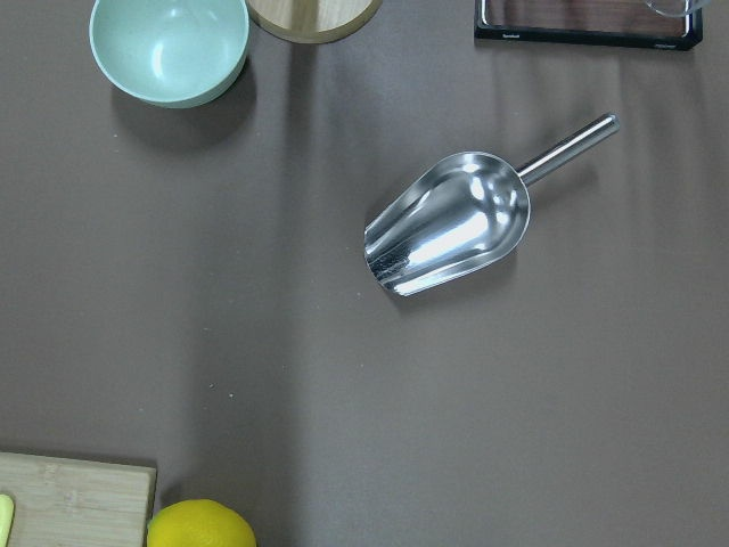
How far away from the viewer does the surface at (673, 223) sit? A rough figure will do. roughly 19 inches
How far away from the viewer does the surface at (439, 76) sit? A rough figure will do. roughly 20 inches
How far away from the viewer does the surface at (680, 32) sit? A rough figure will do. roughly 19 inches
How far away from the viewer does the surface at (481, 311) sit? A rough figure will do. roughly 19 inches
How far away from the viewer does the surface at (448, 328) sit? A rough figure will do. roughly 19 inches
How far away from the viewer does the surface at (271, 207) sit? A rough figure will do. roughly 19 inches
